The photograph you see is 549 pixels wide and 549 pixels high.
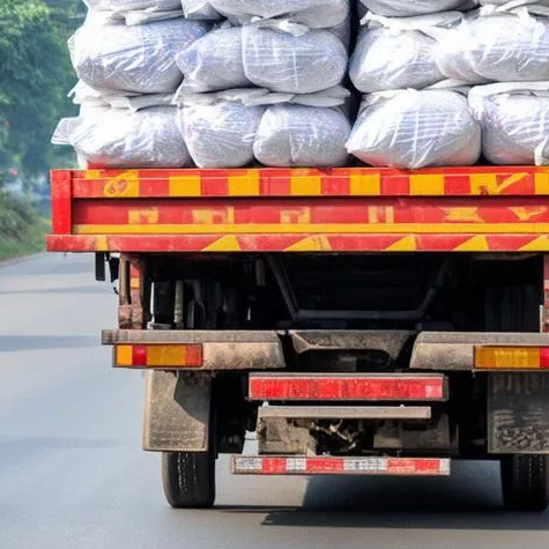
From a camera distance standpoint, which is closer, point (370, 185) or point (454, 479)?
point (370, 185)

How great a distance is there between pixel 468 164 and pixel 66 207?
1.81m

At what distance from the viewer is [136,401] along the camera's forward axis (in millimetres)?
28510

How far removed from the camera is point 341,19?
60.0 feet

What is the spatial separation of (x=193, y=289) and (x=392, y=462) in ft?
6.36

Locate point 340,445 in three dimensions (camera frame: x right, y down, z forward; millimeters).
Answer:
(297, 770, 17620)

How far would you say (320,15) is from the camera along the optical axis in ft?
58.9

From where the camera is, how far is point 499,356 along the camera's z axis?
17.1 meters

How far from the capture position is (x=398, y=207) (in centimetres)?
1718

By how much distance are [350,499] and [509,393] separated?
2.26 metres

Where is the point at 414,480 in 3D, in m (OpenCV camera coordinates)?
(0.75, 1.11, 21.06)

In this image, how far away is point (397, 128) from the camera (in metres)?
17.1

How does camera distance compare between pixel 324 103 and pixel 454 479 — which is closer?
pixel 324 103

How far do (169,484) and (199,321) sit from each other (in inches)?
34.6

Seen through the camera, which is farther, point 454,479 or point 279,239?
point 454,479

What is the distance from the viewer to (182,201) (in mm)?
17428

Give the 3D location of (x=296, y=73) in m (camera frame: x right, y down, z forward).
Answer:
(0.10, -0.91, 17.64)

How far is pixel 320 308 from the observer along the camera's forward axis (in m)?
19.1

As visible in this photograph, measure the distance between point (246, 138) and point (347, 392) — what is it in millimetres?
1276

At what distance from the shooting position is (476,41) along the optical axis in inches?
689

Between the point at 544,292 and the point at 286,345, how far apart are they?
50.2 inches
